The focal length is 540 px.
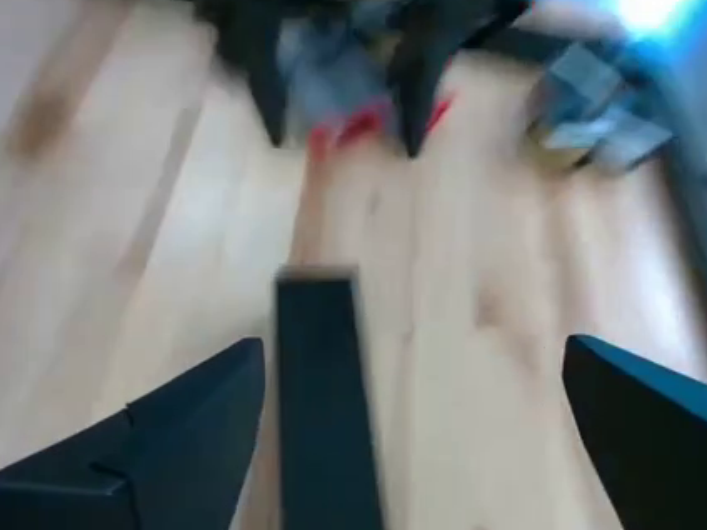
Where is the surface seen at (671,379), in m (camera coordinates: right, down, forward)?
(0.050, 0.018, 0.082)

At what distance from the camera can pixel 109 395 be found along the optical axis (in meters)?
0.306

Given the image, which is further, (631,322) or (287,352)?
(631,322)

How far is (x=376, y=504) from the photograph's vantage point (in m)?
0.290

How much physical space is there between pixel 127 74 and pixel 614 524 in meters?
0.463

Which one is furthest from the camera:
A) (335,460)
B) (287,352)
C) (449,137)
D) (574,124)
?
(449,137)

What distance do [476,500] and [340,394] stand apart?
9.8cm

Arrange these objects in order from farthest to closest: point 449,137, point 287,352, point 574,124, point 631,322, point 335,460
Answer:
1. point 449,137
2. point 574,124
3. point 631,322
4. point 287,352
5. point 335,460

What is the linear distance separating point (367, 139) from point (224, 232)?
14.0 centimetres

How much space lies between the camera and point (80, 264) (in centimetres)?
34.6

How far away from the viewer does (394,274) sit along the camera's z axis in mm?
372

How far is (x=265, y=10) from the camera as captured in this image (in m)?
0.226

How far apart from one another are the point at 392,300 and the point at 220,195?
0.141 m

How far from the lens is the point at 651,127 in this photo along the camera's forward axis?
0.432 m

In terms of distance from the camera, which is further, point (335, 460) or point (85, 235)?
point (85, 235)

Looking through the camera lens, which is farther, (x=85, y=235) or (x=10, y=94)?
(x=10, y=94)

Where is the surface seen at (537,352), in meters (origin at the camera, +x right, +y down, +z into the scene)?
(0.123, 0.058, 0.353)

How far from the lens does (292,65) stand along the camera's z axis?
0.390 m

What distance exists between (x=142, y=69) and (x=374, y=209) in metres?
0.220

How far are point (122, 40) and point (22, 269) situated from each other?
0.220m

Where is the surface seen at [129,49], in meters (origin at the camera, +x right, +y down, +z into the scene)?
(-0.180, -0.174, 0.451)

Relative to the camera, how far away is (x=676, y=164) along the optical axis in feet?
1.532

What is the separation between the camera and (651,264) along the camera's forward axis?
404 millimetres
